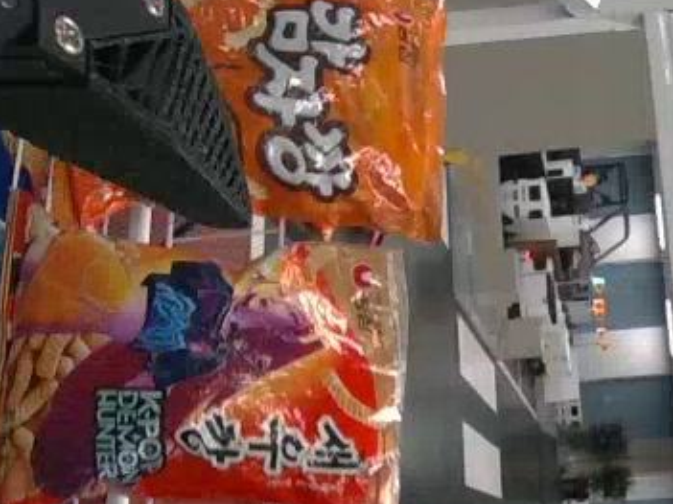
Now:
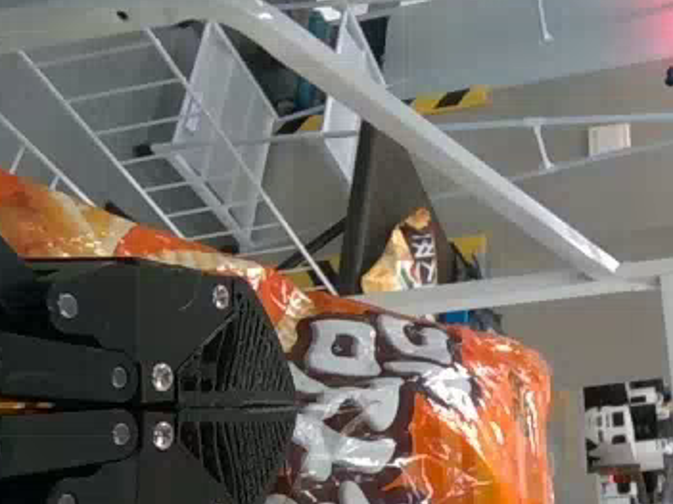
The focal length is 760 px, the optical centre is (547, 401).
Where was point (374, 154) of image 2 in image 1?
out of view
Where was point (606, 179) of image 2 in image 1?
out of view
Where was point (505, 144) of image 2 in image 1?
out of view
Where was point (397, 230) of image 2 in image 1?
out of view
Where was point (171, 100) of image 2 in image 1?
out of view
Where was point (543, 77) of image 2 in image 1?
out of view
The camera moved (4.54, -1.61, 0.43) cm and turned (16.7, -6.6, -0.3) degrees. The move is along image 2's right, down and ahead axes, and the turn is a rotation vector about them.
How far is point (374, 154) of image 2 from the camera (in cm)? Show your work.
In image 1: out of view, so can't triangulate
Depth ≈ 149.6 cm
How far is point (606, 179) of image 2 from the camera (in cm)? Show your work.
In image 1: out of view, so can't triangulate
Depth ≈ 205.5 cm
